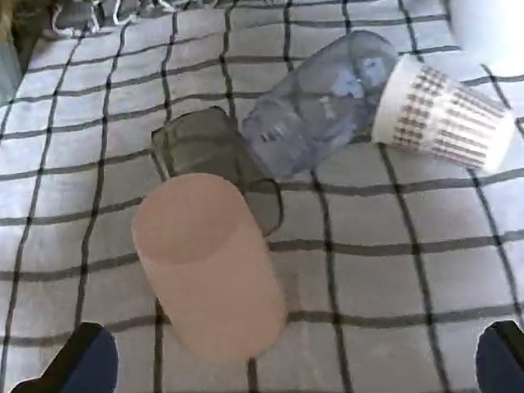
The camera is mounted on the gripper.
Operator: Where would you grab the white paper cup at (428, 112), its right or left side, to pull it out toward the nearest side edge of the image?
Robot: right
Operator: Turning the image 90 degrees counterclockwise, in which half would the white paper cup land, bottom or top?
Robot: top
